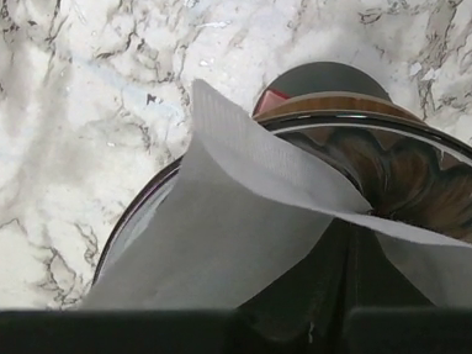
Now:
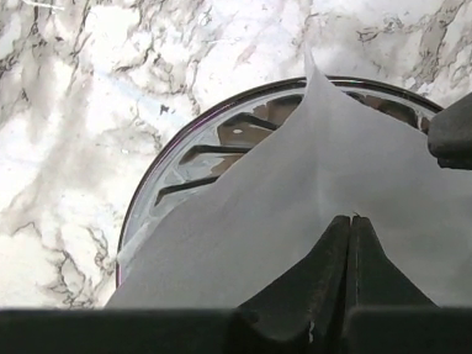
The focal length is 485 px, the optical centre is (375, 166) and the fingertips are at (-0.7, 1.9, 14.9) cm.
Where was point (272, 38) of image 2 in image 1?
[266, 21]
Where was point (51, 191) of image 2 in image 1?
[34, 187]
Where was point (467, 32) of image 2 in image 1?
out of view
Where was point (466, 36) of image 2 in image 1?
out of view
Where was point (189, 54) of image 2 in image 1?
[175, 39]
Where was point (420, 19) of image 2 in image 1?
out of view
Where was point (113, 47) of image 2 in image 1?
[93, 32]
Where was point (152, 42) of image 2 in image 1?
[134, 26]
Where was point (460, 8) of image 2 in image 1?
out of view
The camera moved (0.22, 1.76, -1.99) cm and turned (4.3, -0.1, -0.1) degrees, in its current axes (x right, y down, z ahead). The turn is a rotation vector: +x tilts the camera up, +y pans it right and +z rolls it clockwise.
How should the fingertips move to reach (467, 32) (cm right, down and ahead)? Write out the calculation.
Match in image 1: out of view, so can't triangulate
Estimated depth ≈ 31.3 cm
Right of the camera = (x - centre x) · depth / focal length = (467 - 375) · 31.3 / 485 = 5.9 cm
Down from the camera = (y - centre y) · depth / focal length = (32 - 166) · 31.3 / 485 = -8.6 cm
From the fingertips = (right, down, depth) - fingertips = (5.9, -8.6, 31.3) - (-0.7, 1.9, 14.9) = (6.6, -10.5, 16.4) cm
Is that point where the fingertips would close? no
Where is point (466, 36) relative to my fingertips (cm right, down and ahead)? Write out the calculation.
Match in image 1: out of view, so can't triangulate
Estimated depth ≈ 31.3 cm
Right of the camera = (x - centre x) · depth / focal length = (466 - 375) · 31.3 / 485 = 5.9 cm
Down from the camera = (y - centre y) · depth / focal length = (36 - 166) · 31.3 / 485 = -8.4 cm
From the fingertips = (right, down, depth) - fingertips = (5.9, -8.4, 31.3) - (-0.7, 1.9, 14.9) = (6.6, -10.3, 16.4) cm
Is that point where the fingertips would close? no
